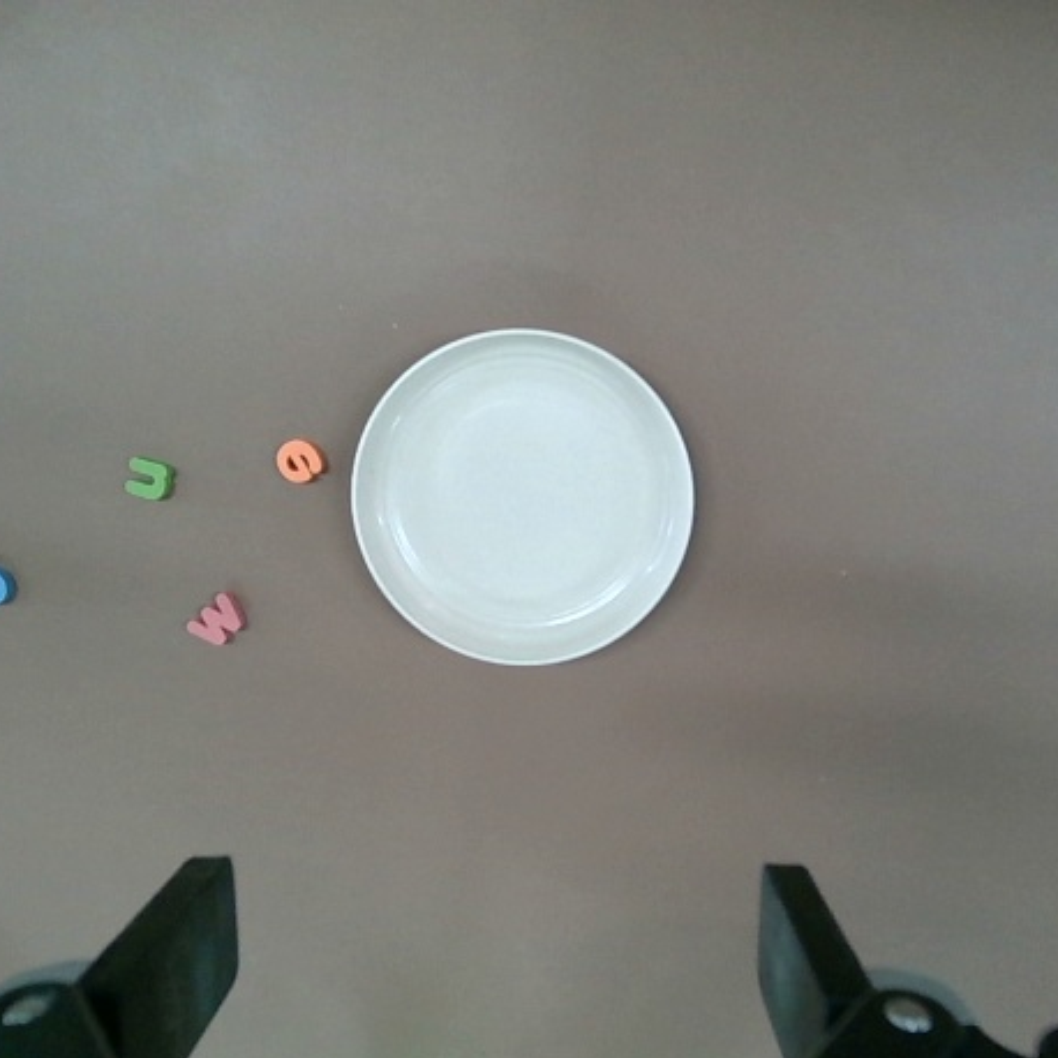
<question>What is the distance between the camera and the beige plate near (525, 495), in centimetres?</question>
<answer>It's 54 centimetres away.</answer>
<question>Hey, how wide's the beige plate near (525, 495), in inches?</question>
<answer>I'd say 8 inches.</answer>
